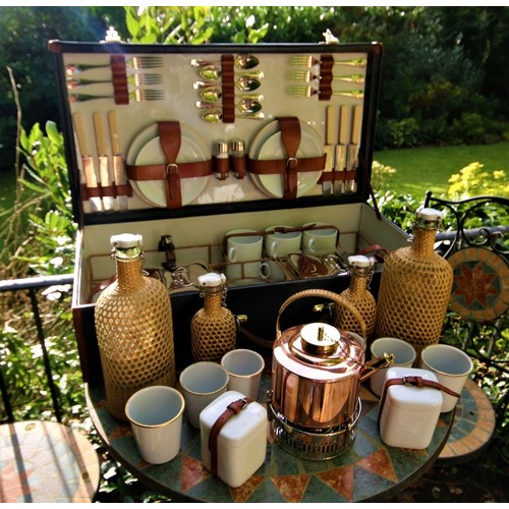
1. Find the distance between the copper kettle and the camera. [metres] Use a full sentence.
From the viewpoint of this photo, the copper kettle is 1.11 metres away.
2. Determine whether the wicker-covered bottle seen at (x=133, y=327) or the picnic hamper case is closer to the camera. Use a full sentence.
The wicker-covered bottle seen at (x=133, y=327) and the picnic hamper case differ in depth, and the closer of them is the wicker-covered bottle.
3. Quick one: depth of the silver fork seen at (x=128, y=63), in metres? Use a full sentence.
The depth of the silver fork seen at (x=128, y=63) is 1.49 metres.
4. how far apart the wicker-covered bottle seen at (x=133, y=327) and the silver fork seen at (x=128, y=63)
[metres] Use a full sentence.
In the real scene, the wicker-covered bottle seen at (x=133, y=327) and the silver fork seen at (x=128, y=63) are separated by 0.60 metres, point to point.
5. Distance of the silver knife seen at (x=87, y=161) from camera < 2.9 metres? Yes or no?
Yes.
6. Tell me how far into the scene the point at (x=139, y=146) sits, measured from the camera. [metres] Use a full sentence.
Seen from the camera, the point at (x=139, y=146) lies at a depth of 1.56 metres.
7. What's the length of the vector from the silver knife seen at (x=87, y=161) to the copper kettle seen at (x=319, y=369), in metres? Use a full sentence.
The silver knife seen at (x=87, y=161) and the copper kettle seen at (x=319, y=369) are 0.72 metres apart.
